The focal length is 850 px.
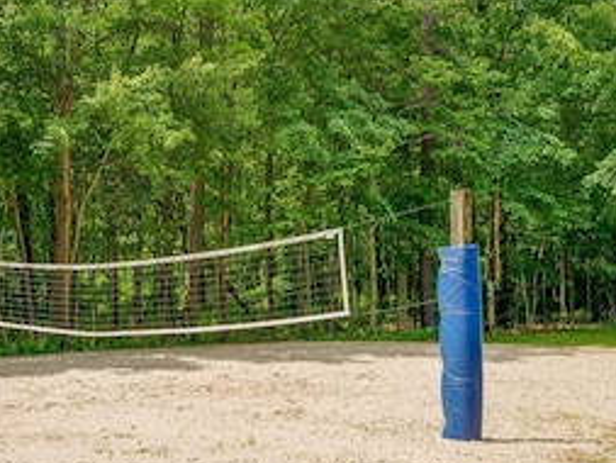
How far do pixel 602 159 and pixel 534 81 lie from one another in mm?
3621

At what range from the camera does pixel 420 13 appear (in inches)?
807

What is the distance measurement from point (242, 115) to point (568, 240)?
17.4m

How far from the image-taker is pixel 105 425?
7.44 meters

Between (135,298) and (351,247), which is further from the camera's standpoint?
(351,247)

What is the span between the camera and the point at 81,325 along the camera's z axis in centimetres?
1924

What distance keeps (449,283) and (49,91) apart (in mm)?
10578

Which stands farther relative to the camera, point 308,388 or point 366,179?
point 366,179

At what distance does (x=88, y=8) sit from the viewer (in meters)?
15.5

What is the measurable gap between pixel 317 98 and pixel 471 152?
3536 millimetres

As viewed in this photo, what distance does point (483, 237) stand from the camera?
26253 mm

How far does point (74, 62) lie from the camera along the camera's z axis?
49.8ft

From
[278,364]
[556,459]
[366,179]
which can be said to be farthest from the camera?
[366,179]

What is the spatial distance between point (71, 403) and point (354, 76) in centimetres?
1341

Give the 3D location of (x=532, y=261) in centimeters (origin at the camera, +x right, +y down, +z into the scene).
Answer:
(728, 108, 3026)

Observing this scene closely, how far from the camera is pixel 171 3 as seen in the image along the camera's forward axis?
15652 millimetres

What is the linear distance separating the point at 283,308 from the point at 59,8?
1218 cm

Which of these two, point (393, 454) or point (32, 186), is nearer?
point (393, 454)

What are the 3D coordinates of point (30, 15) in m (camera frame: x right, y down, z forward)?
(-4.73, -3.68, 13.99)

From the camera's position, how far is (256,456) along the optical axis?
630 cm

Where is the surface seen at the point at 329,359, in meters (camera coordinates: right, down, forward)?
(0.31, 2.11, 14.08)

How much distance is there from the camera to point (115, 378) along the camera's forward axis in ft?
36.1

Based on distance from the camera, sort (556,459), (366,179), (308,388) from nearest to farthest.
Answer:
(556,459) < (308,388) < (366,179)
